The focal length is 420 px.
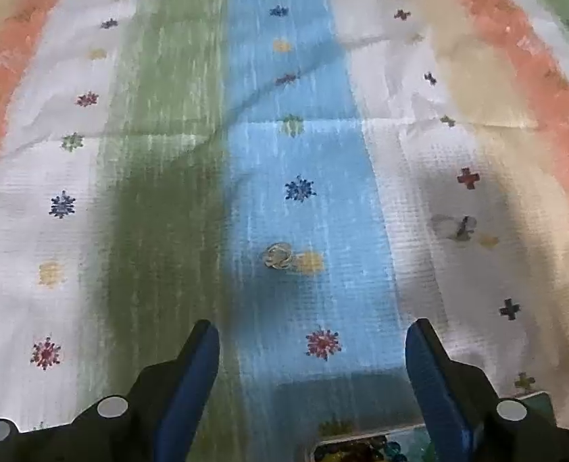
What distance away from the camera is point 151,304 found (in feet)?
0.857

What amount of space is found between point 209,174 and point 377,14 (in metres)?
0.280

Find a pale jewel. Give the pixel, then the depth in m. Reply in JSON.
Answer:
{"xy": [459, 227], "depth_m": 0.302}

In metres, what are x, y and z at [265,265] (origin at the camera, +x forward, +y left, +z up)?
(0.283, 0.013, -0.024)

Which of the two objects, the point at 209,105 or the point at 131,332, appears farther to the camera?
the point at 209,105

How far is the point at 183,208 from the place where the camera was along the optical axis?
0.978ft

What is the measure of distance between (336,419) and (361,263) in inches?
4.28

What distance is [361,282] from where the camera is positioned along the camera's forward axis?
28.1 centimetres

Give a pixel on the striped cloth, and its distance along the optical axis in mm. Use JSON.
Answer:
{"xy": [168, 119], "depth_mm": 334}

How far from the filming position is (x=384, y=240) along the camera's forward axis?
294mm

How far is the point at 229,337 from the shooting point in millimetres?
256

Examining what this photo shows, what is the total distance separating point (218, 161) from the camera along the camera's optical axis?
31.9cm

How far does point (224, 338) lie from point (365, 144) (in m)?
0.189

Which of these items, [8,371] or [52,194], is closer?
[8,371]

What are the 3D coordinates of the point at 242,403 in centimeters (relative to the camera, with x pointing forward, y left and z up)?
(23.6, 2.7, -10.4)

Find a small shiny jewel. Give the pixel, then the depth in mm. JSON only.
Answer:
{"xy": [278, 256], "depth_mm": 287}

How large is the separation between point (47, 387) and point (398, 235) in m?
0.268

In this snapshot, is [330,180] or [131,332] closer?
[131,332]

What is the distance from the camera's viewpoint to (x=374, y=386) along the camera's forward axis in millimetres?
249

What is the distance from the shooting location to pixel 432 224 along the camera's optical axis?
30.2 cm
